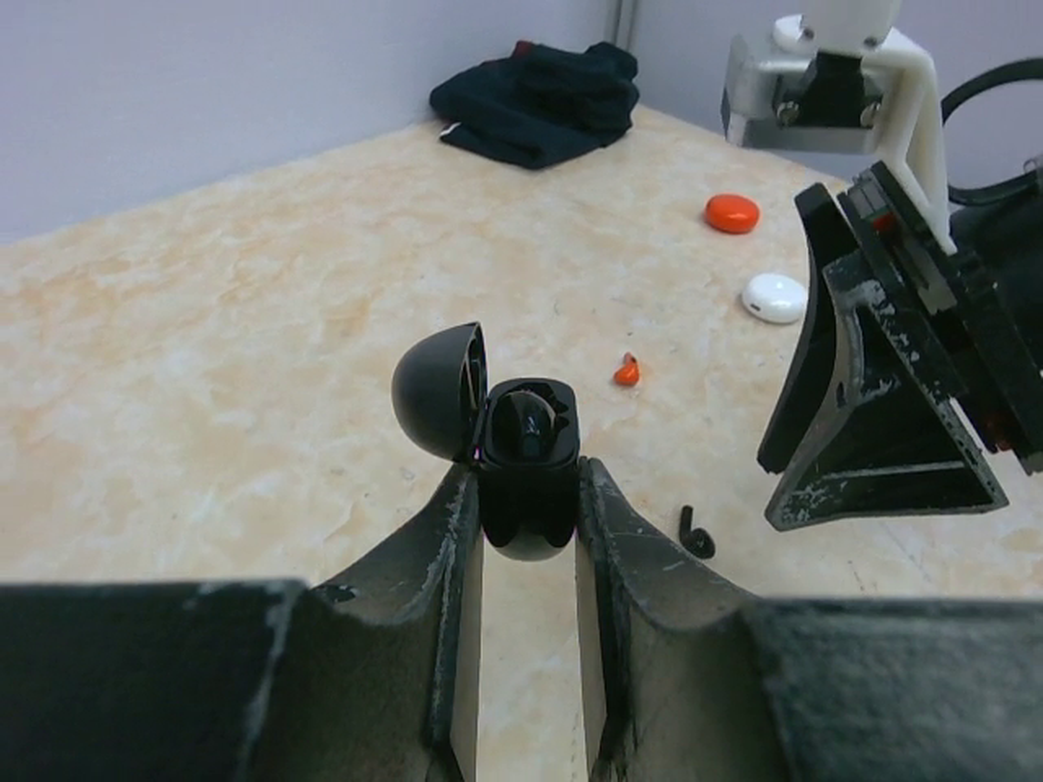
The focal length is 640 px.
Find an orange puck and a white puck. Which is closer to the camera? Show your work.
Orange puck: pixel (734, 212), depth ≈ 57.4 cm
White puck: pixel (773, 297), depth ≈ 47.6 cm
Depths: 47.6 < 57.4
Closer: white puck
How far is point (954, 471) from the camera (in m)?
0.213
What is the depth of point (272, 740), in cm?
3.5
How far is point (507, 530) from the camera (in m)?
0.128
